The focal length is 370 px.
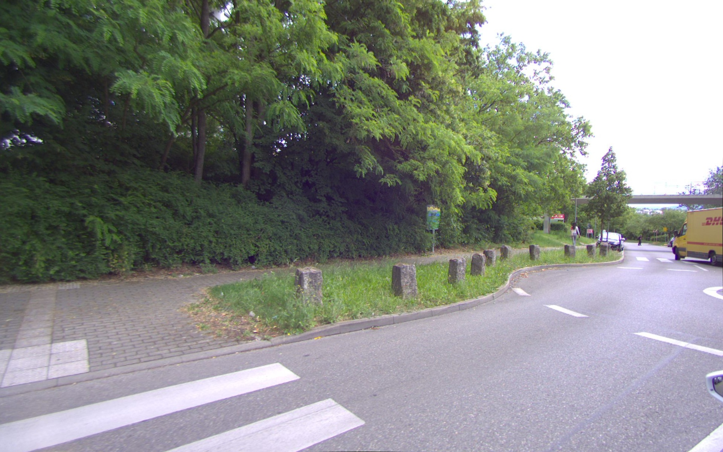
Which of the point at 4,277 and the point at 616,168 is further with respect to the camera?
the point at 616,168

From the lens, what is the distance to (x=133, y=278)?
7107 millimetres

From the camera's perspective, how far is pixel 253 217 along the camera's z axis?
962 cm

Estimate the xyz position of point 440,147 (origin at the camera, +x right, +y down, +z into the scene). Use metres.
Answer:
(2.09, -2.14, 10.15)

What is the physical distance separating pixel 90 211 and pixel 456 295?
7.00 meters

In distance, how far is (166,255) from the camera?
26.5 ft

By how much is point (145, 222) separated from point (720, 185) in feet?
187

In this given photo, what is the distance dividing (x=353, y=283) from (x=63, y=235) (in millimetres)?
5309

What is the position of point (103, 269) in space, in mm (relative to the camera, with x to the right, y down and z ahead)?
(-4936, 737, 7009)

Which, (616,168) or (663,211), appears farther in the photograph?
(663,211)

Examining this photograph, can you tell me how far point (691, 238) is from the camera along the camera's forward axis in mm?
19229

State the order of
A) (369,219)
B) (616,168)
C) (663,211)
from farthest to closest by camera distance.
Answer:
(663,211), (616,168), (369,219)

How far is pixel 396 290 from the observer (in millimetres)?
6684

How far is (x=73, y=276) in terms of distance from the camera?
6700mm

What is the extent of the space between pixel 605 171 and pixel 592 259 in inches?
561

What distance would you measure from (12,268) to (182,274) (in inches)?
103

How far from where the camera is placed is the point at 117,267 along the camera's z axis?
23.3 feet

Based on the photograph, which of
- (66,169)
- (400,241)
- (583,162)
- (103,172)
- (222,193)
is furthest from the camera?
(583,162)

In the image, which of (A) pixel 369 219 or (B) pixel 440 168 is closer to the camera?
(B) pixel 440 168

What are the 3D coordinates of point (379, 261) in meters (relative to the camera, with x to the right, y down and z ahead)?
(0.41, 0.85, 9.87)

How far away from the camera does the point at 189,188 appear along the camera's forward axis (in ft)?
28.1

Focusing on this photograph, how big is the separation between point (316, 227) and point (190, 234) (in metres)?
3.62

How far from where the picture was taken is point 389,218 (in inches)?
525
